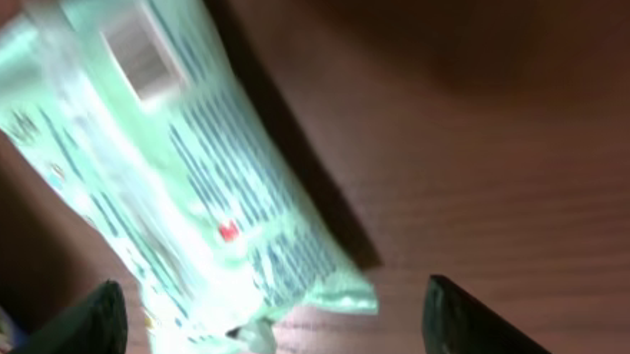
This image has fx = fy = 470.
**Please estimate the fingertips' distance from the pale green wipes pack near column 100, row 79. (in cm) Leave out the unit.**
8.7

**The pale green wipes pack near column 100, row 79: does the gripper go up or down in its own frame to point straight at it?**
up

